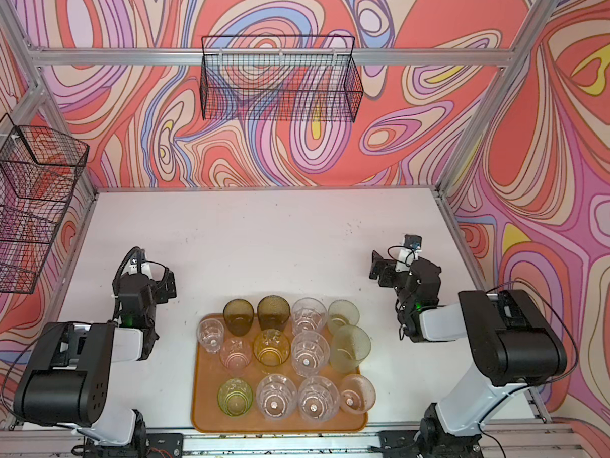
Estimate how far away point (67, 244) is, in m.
1.13
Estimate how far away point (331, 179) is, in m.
1.24
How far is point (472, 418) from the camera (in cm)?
59.1
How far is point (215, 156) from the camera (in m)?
1.17
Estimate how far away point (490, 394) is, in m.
0.54
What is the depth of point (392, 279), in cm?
88.1
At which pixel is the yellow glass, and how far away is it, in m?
(272, 348), 0.879 m
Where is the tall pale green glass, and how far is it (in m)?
(350, 346), 0.876 m
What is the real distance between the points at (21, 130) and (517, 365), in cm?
101.4
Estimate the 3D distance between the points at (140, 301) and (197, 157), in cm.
58.3
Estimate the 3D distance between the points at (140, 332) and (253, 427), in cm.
32.7
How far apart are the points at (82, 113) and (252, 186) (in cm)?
56.4
